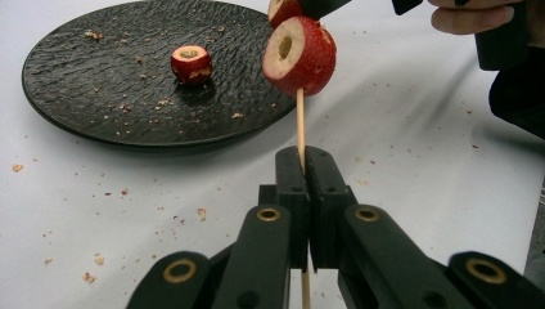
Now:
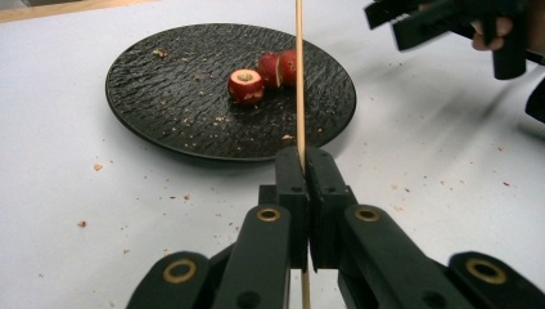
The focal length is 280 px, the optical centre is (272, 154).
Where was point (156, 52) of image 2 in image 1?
[88, 33]
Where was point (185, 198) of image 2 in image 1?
[123, 194]
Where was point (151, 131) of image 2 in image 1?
[76, 121]
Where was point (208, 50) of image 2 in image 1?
[152, 29]
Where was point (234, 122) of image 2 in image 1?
[179, 105]
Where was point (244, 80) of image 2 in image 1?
[188, 57]
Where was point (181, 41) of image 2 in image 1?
[120, 21]
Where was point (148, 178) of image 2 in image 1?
[79, 174]
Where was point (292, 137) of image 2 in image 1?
[243, 115]
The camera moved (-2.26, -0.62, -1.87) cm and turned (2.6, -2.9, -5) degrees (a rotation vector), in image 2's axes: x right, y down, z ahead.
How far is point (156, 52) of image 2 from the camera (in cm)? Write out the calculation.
Match in image 1: (88, 33)
Lens distortion: small
With the camera's turn undone = (88, 33) rotated by (-2.6, 2.9, 5) degrees = (121, 37)
Disparity in x = 121 - 156 = -35 px
Pixels from centre = 121 - 272 = -151 px
Depth = (focal length * move right - pixels from centre * move ahead) / disparity = (280 * (-2.26) - (-151) * (-1.87)) / (-35) = (-632.8 - 282.37) / (-35) = -915.17 / (-35) = 26.1 cm
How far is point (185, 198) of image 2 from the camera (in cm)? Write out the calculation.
Match in image 1: (123, 194)
Lens distortion: small
With the camera's turn undone = (123, 194) rotated by (-2.6, 2.9, 5) degrees = (136, 194)
Disparity in x = 136 - 185 = -49 px
Pixels from centre = 136 - 272 = -136 px
Depth = (focal length * move right - pixels from centre * move ahead) / disparity = (280 * (-2.26) - (-136) * (-1.87)) / (-49) = (-632.8 - 254.32) / (-49) = -887.12 / (-49) = 18.1 cm
